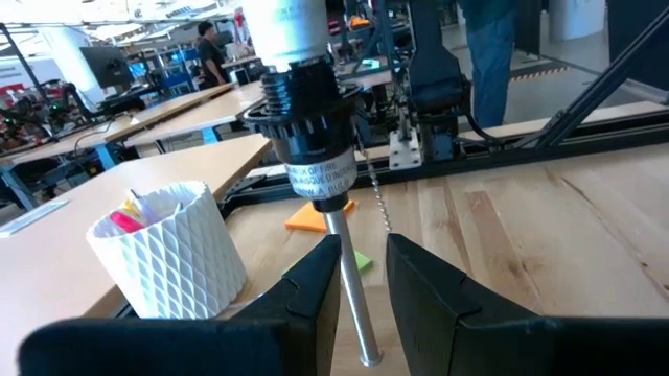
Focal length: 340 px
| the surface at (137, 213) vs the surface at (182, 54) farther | surface at (182, 54) |
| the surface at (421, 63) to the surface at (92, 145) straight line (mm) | 2270 |
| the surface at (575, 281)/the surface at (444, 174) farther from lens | surface at (444, 174) |
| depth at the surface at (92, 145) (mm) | 2054 |
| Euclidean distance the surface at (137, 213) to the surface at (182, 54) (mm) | 4583 |
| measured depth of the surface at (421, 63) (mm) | 463 |
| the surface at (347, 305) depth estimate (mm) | 323 |
